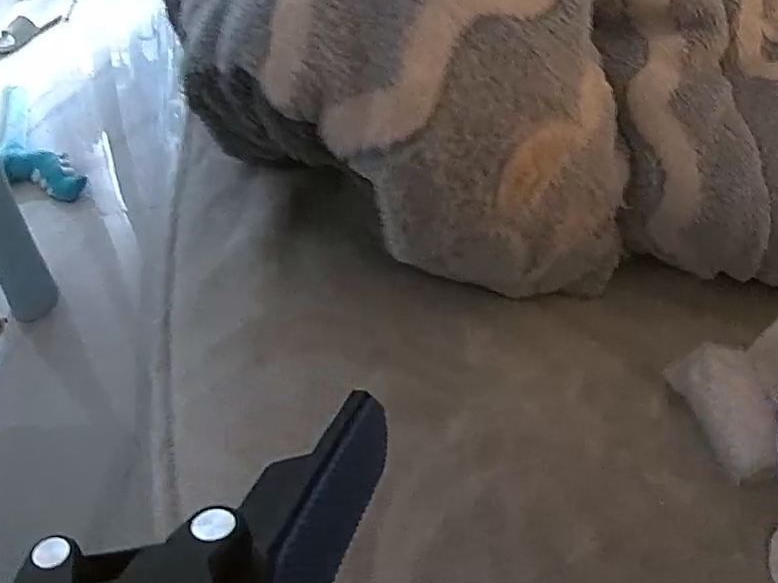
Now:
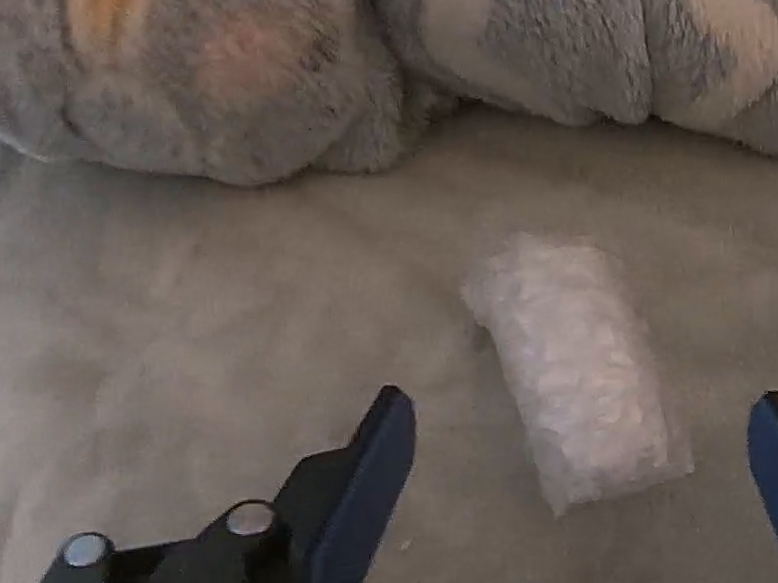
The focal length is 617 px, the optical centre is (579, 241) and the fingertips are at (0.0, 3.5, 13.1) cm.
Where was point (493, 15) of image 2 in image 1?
[697, 219]
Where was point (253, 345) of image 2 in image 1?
[550, 396]
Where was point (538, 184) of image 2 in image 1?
[688, 313]
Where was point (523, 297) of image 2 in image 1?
[711, 377]
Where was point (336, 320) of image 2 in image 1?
[593, 385]
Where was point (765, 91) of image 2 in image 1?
out of view
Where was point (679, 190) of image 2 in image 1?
[766, 321]
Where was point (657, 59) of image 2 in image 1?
[771, 248]
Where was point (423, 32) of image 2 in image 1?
[650, 219]
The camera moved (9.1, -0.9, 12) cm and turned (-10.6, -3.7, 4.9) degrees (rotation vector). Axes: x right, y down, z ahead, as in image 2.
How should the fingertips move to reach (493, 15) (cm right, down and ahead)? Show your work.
Match in image 1: (697, 219)
Lens distortion: small
With the camera's turn undone = (697, 219) rotated by (10.6, 3.7, -4.9) degrees = (735, 89)
Parallax in x = 735 - 493 = 242 px
Pixels from centre = 735 - 579 = 156 px
Depth = (focal length × move right - pixels from centre × move ahead) / parallax = (617 × 9.1 - 156 × 12) / 242 = (5614.7 - 1872) / 242 = 3742.7 / 242 = 15.5 cm
Right of the camera ≈ -2.3 cm
Down from the camera ≈ -6.0 cm
From the fingertips = (right, down, depth) - fingertips = (-2.3, -6.0, 15.5) - (0.0, 3.5, 13.1) = (-2.3, -9.5, 2.4) cm
Between the fingers? no
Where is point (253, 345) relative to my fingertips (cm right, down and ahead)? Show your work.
Match in image 1: (550, 396)
Lens distortion: too large to triangulate
Depth ≈ 13.9 cm
Right of the camera ≈ -8.3 cm
Down from the camera ≈ 2.6 cm
From the fingertips = (right, down, depth) - fingertips = (-8.3, 2.6, 13.9) - (0.0, 3.5, 13.1) = (-8.3, -0.9, 0.8) cm
Between the fingers? no
